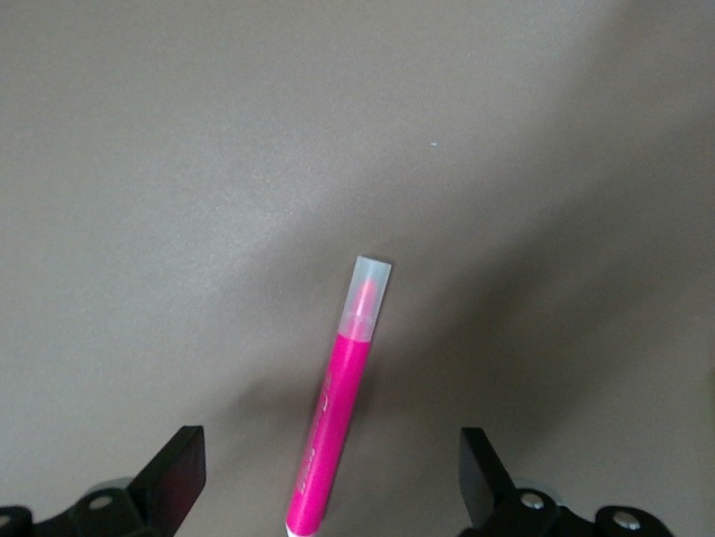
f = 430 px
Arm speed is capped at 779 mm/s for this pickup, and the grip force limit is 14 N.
**What's the range from the camera to the surface at (667,116)? Round it.**
20 cm

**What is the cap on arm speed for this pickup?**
The arm speed is capped at 779 mm/s.

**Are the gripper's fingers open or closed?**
Open

**What's the distance to the surface at (314,329) from the camera position? Round it.**
19 cm

**Give me the depth of the pink marker at (339,405). Round it.**
19 cm

**What is the distance between the camera and the surface at (275,406)? Round it.**
20 cm

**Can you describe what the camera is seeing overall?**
A bright pink marker with a see-through cap lies on a plain grey surface. Two black gripper fingers reach in from the bottom corners, and soft shadows stretch across the right side.

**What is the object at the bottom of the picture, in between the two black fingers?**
It is a pink marker pen.

